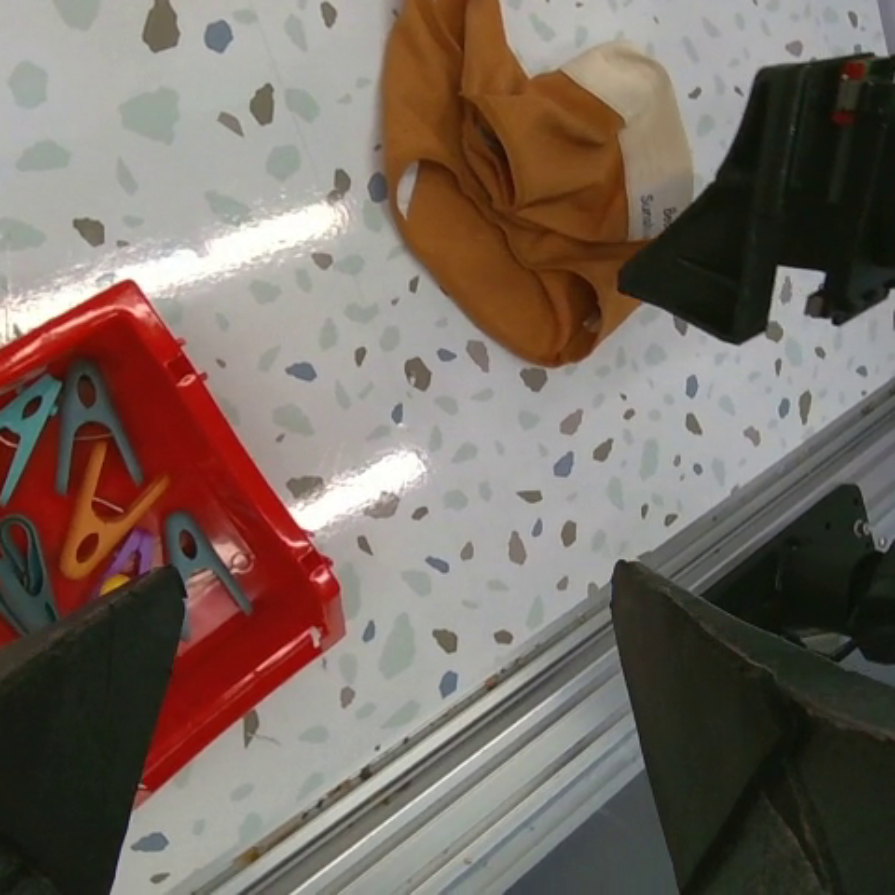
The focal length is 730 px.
Prompt: Taking x to grow rightward, would the offset dx = x_centre - x_object for the small clip at (x=27, y=414) be negative or positive?
Response: positive

Prompt: If horizontal pixel positions are counted from the image's left edge, is the small clip at (x=27, y=414)'s value smaller or larger than the gripper's?
Response: smaller

